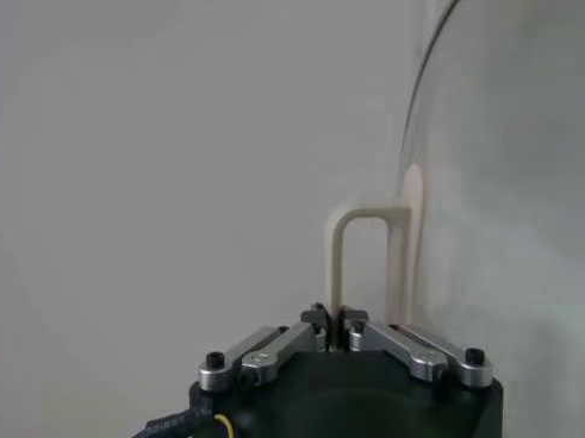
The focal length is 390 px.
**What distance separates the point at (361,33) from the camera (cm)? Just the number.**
50.3

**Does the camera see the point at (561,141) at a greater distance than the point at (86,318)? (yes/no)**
no

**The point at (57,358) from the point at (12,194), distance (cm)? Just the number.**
26.3

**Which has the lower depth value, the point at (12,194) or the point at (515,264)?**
point at (515,264)

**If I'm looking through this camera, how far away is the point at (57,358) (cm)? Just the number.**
62.7

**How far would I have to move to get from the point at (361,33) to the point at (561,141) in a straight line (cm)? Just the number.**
34.2

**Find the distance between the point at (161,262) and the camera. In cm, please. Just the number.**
58.6

